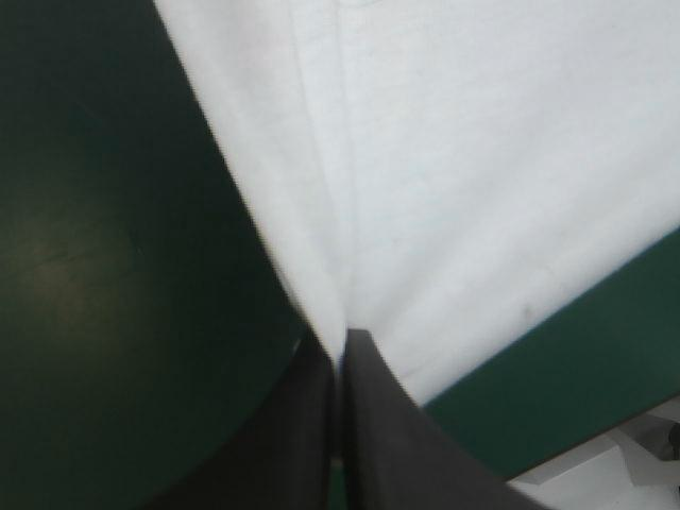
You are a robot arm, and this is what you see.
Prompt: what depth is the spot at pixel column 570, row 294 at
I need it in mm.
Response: The spot at pixel column 570, row 294 sits about 216 mm away.

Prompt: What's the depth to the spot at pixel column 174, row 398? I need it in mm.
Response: About 204 mm from the camera.

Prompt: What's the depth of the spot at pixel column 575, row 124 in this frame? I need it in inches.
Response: The camera is 8.0 in from the spot at pixel column 575, row 124.

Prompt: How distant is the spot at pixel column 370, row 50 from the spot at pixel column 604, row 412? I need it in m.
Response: Estimated: 0.184 m.

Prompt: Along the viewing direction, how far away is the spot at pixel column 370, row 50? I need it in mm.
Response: The spot at pixel column 370, row 50 sits about 178 mm away.

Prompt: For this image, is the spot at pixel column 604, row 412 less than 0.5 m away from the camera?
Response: yes

